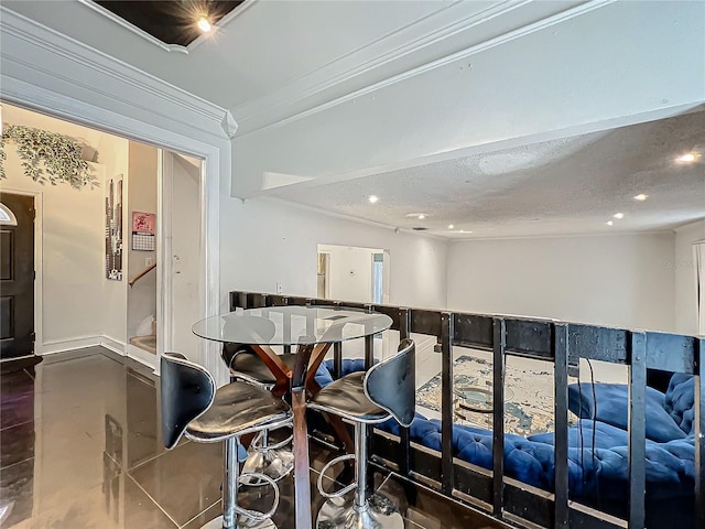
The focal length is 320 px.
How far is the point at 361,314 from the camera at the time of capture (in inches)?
78.5

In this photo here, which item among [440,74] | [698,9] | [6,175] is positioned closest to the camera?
[698,9]

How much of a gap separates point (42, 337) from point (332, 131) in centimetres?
489

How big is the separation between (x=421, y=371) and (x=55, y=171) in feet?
22.1

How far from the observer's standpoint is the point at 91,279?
185 inches

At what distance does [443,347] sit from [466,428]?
2.32 feet

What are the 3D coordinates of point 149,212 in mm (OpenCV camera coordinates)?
(-2719, -700, 4219)

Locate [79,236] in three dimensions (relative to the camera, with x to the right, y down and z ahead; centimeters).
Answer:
(-392, -40, 454)

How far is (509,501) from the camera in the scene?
1.50 metres

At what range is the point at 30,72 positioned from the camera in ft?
5.43

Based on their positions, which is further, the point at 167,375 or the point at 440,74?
the point at 440,74

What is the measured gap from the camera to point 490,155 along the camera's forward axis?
1842 millimetres

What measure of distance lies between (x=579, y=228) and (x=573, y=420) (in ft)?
11.4

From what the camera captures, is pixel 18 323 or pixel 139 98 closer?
pixel 139 98

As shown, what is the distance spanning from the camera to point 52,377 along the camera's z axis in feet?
11.1

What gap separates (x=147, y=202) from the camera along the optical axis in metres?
4.20

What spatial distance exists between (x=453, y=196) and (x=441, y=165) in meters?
1.03

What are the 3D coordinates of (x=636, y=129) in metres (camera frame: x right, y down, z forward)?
(1.28, -0.61, 1.42)

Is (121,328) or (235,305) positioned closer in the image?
(235,305)

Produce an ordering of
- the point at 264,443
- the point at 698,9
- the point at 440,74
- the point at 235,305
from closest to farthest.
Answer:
the point at 698,9 < the point at 440,74 < the point at 264,443 < the point at 235,305

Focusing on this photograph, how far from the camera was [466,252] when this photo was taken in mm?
7445

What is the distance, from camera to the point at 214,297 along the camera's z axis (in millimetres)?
2555

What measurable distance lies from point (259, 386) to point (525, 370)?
19.3 ft
